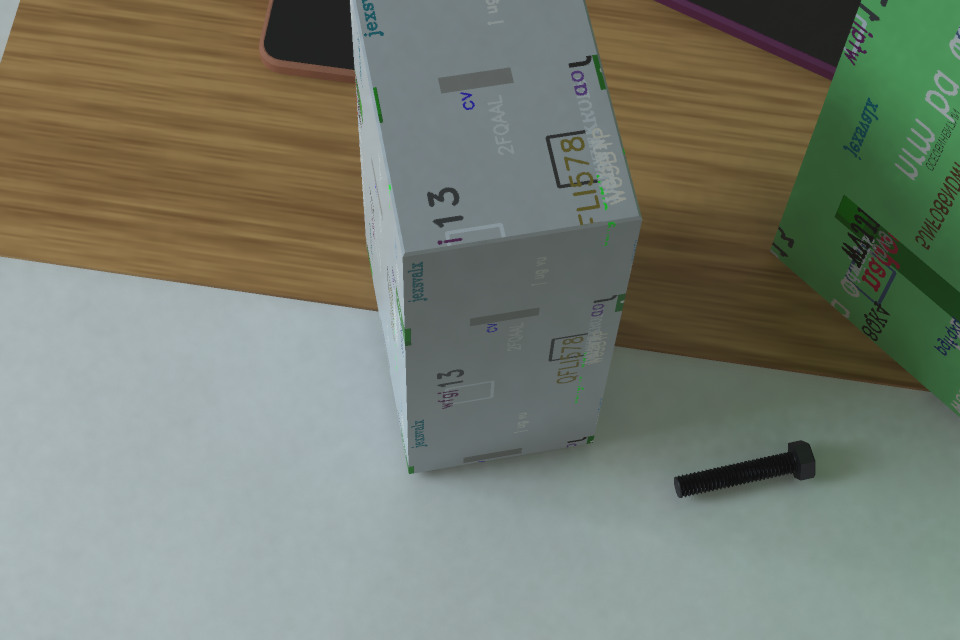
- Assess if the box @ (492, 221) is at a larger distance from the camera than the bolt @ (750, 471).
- no
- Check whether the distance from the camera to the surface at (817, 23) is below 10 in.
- no
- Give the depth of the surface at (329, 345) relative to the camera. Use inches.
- 25.6 in
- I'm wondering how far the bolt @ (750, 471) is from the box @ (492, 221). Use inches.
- 7.2 in
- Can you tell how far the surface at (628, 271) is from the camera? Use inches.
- 20.3 in
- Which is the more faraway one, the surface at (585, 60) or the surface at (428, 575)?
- the surface at (428, 575)
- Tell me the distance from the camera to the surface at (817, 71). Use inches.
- 27.6 in
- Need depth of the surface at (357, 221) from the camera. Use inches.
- 26.4 in
